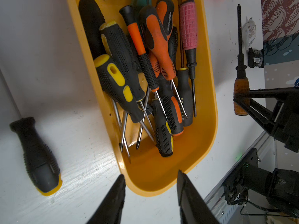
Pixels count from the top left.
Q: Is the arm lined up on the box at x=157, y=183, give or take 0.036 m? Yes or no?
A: no
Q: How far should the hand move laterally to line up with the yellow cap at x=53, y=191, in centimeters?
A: 9.9 cm to the left
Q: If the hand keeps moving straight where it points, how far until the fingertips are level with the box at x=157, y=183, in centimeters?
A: 3.8 cm
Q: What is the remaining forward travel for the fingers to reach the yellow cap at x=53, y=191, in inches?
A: 0.7 in
